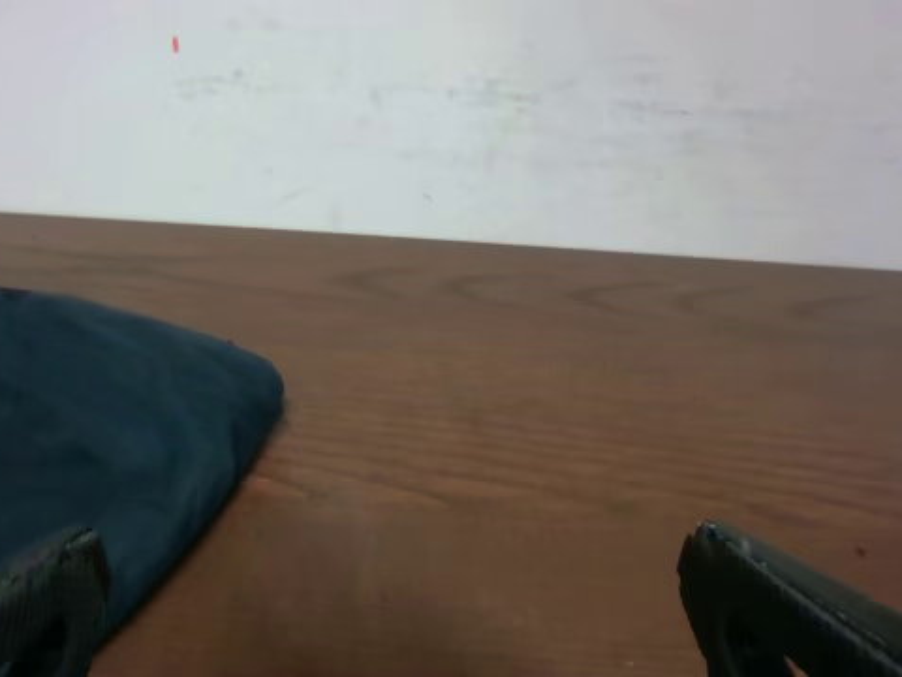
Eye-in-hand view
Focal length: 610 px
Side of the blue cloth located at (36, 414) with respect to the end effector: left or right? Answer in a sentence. With the gripper as reference, the blue cloth located at (36, 414) sits to the left.
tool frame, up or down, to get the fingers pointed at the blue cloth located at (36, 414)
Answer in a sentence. In the tool frame, the vertical direction toward the blue cloth located at (36, 414) is down.
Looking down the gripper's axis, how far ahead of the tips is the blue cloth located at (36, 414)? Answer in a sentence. Only counting the approach direction, the blue cloth located at (36, 414) is forward of the fingertip plane by 18.4 centimeters.
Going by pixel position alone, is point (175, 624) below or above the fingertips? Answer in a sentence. Point (175, 624) appears below the fingertips in the 2D image.
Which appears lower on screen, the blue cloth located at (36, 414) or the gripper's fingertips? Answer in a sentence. In the image, the gripper's fingertips appear lower than the blue cloth located at (36, 414).
